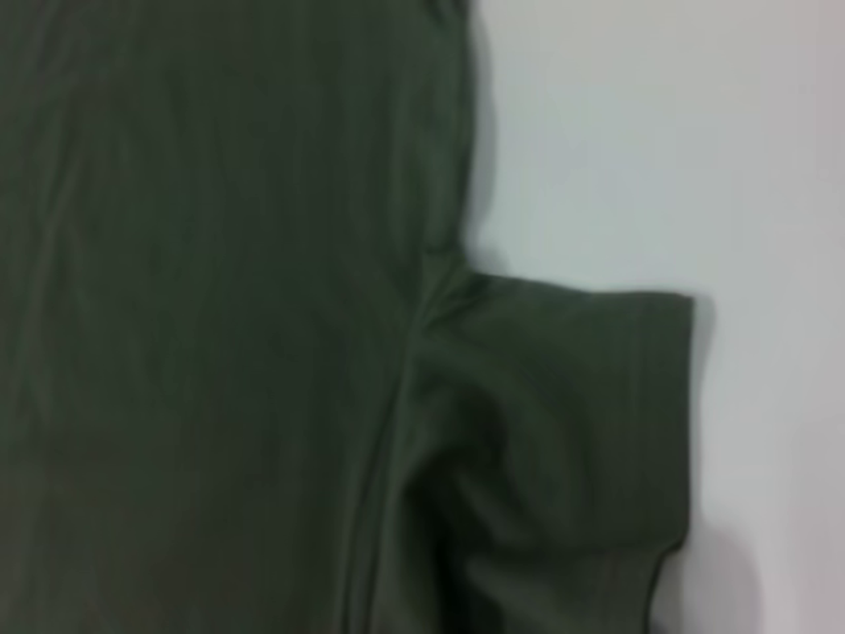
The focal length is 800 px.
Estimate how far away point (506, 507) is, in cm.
28.7
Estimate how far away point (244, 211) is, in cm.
39.5
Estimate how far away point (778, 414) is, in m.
0.26
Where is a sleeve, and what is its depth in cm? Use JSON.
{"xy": [544, 443], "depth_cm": 28.8}
